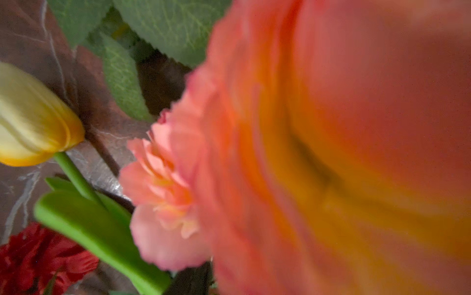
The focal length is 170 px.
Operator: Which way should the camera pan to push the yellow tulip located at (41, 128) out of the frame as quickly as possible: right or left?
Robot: right
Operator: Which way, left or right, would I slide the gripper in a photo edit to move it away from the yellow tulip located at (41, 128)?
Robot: right
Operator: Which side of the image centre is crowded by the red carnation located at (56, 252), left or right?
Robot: left
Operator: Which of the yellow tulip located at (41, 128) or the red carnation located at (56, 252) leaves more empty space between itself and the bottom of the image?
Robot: the yellow tulip
